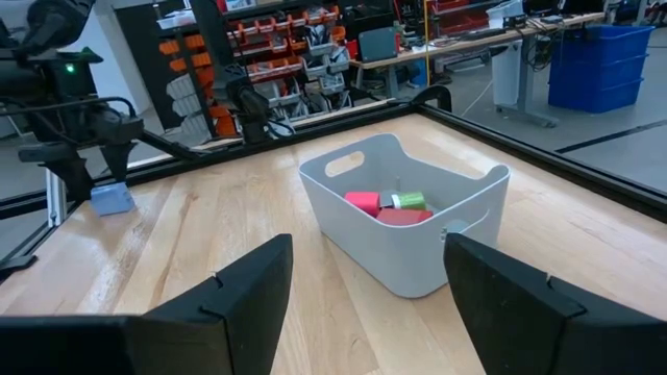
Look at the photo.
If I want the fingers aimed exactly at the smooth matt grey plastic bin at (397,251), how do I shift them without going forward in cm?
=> right 3.7 cm / down 7.9 cm
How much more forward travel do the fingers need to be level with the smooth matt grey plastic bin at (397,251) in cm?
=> 13.0 cm
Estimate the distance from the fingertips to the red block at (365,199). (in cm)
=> 28.2 cm
